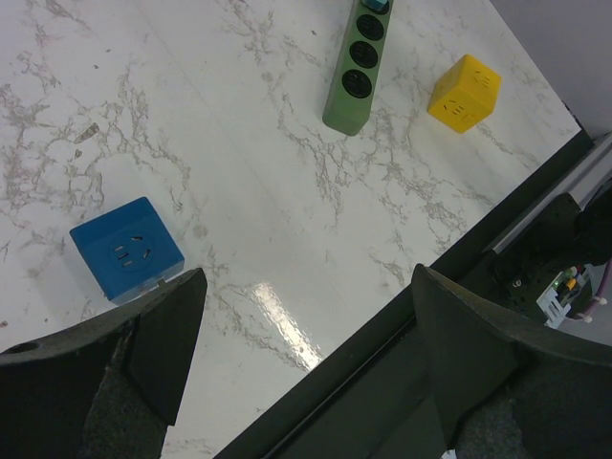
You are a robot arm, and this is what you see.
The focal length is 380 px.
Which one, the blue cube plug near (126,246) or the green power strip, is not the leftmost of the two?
the green power strip

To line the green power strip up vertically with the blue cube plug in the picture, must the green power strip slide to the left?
yes

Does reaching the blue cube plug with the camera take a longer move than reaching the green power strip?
no

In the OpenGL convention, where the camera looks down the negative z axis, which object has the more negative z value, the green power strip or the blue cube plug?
the green power strip

